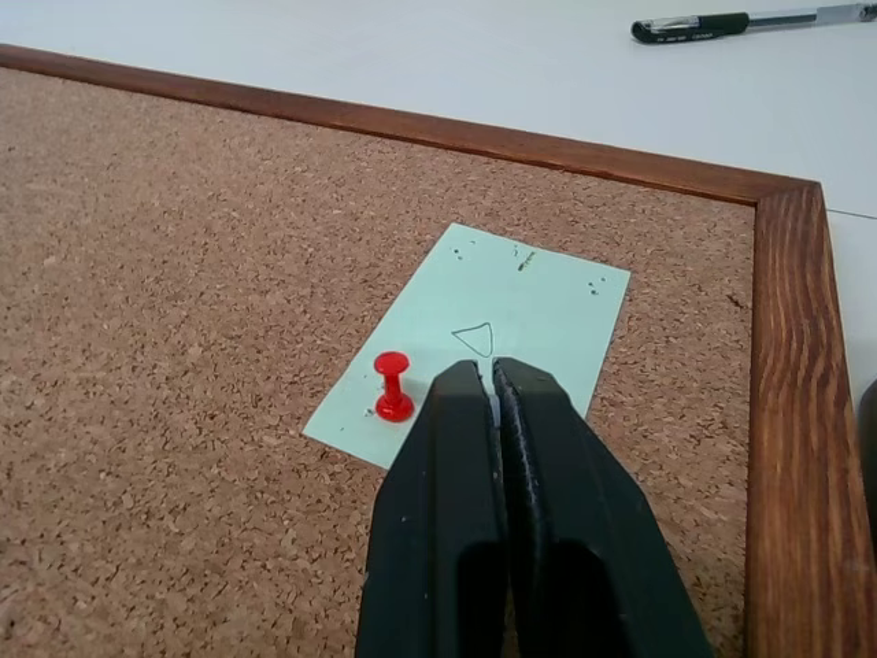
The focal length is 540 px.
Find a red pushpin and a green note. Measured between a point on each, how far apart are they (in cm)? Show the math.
Red pushpin: pixel (393, 387), depth ≈ 10.5 cm
Green note: pixel (533, 309), depth ≈ 13.0 cm
Offset across the image ≈ 3.6 cm
Depth offset = 13.0 - 10.5 = 2.5 cm
Straight-line distance = √(offset across the image² + depth offset²) = √(3.6² + 2.5²) = 4.4 cm
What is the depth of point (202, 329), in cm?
12.7
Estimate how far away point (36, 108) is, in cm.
21.8
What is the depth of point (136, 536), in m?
0.093
